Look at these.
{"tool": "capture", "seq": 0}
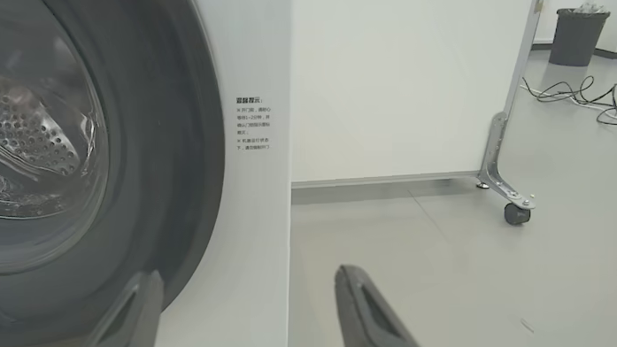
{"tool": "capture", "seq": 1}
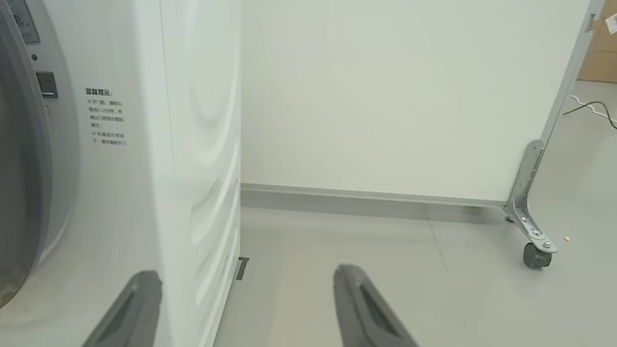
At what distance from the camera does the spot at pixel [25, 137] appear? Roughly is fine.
28 cm
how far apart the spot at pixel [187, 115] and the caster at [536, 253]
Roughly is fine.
80 cm
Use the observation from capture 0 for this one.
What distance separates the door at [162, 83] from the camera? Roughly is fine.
30 cm
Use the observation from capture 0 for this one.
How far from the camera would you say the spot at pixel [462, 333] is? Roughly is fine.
75 cm
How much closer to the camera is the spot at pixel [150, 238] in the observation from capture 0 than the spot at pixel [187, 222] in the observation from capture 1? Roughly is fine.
12 cm
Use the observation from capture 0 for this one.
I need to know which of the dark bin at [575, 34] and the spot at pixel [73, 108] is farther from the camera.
the dark bin at [575, 34]
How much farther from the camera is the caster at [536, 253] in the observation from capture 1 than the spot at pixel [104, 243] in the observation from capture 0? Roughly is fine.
58 cm
